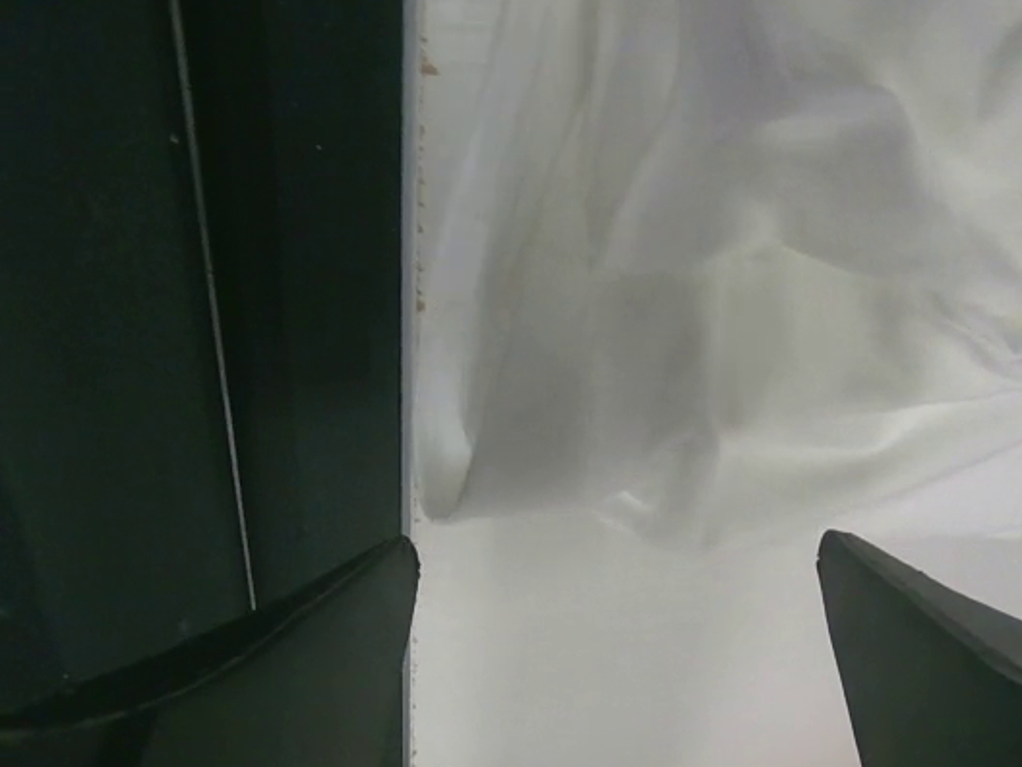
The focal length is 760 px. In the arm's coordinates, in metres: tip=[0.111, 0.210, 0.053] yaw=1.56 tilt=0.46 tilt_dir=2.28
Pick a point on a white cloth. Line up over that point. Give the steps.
White cloth: at (788, 256)
Going straight down, the gripper lands at: (555, 448)
Gap right in the image ≈ 0.059 m
Gap up in the image ≈ 0.041 m
Image right, in the arm's axes = (cos(yaw), sin(yaw)) = (cos(1.56), sin(1.56)) = (0.011, 1.000)
Image up, in the arm's axes = (-sin(yaw), cos(yaw)) = (-1.000, 0.011)
Move = gap right × image right + gap up × image up = 0.059 × (0.011, 1.000) + 0.041 × (-1.000, 0.011) = (-0.040, 0.059) m
Goal = tip + move = (0.111, 0.210) + (-0.040, 0.059) = (0.071, 0.269) m
Distance to move = √((-0.040)² + 0.059²) = 0.071 m
Lined up before moving (within 0.02 m)? 0.071 ≥ 0.02, so no
